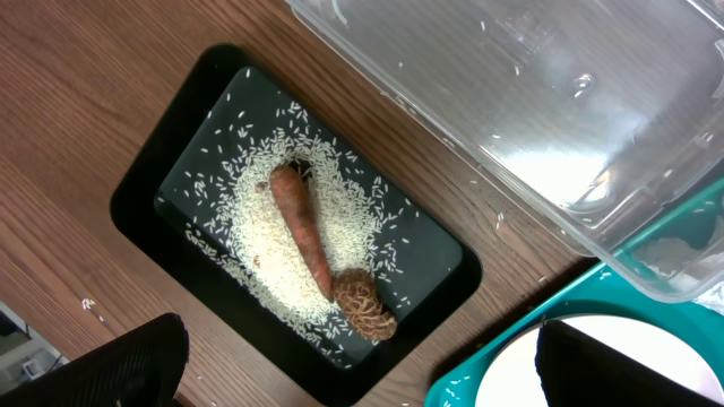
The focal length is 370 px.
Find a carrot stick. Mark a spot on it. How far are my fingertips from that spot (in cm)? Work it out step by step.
Where the fingertips would meet: pixel (359, 334), depth ≈ 9.5 cm
Carrot stick: pixel (285, 180), depth ≈ 29.6 cm
Ahead = object depth − fingertip depth = 29.6 − 9.5 = 20.1 cm
Right of the fingertips ≈ -6.1 cm
Down from the fingertips ≈ -5.3 cm
Total distance = √(ahead² + right² + down²) = √(20.1² + (-6.1)² + (-5.3)²) = 21.7 cm
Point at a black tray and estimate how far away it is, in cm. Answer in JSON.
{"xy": [337, 365], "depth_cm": 34.7}
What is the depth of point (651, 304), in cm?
29.2
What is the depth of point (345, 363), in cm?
34.6
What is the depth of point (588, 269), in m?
0.292
